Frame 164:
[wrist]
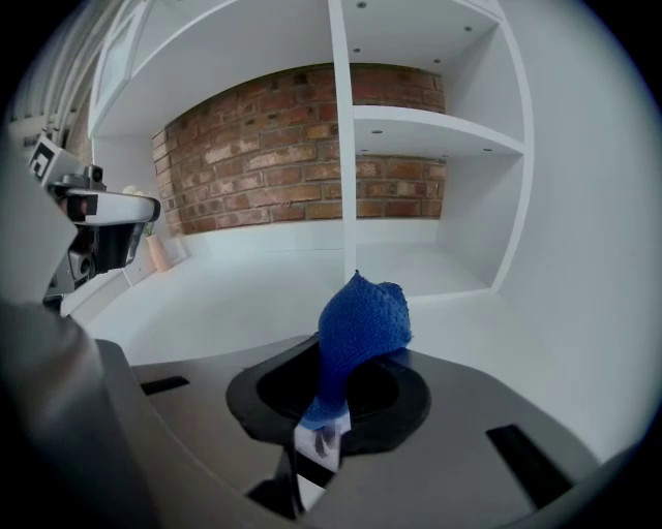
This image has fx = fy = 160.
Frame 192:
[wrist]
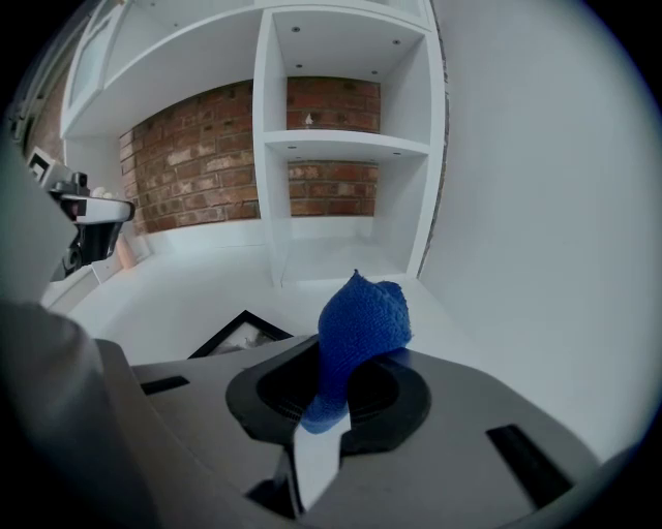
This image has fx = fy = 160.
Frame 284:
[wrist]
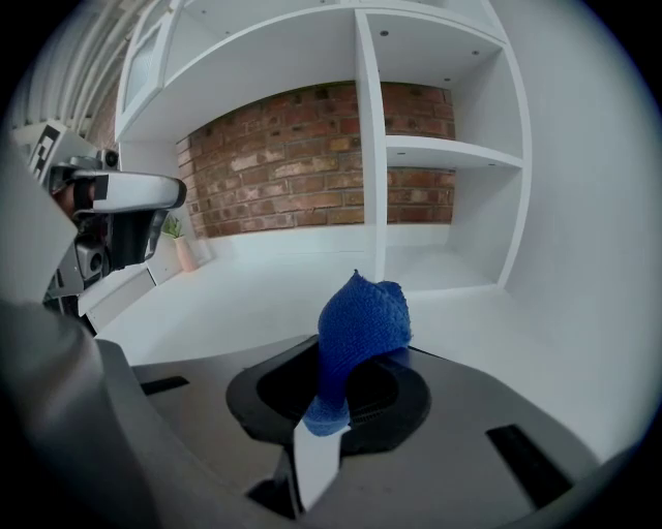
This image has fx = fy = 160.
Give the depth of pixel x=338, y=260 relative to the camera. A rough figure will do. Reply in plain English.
I'd say 436 mm.
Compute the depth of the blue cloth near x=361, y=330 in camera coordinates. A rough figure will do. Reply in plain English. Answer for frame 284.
Around 73 mm.
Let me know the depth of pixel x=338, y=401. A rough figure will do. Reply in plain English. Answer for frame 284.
Around 86 mm.
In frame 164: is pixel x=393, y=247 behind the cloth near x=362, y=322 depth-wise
yes
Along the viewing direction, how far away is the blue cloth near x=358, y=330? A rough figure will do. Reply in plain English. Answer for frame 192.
Estimated at 75 mm.
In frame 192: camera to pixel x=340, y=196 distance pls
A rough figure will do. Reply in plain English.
Roughly 532 mm from the viewpoint.
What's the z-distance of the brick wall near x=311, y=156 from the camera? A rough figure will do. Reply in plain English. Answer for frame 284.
454 mm.
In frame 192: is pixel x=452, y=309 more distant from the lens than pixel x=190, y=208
yes
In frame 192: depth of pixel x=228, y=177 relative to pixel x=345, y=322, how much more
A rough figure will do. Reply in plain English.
361 mm, approximately.
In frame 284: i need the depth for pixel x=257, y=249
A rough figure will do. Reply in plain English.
Roughly 529 mm from the viewpoint.
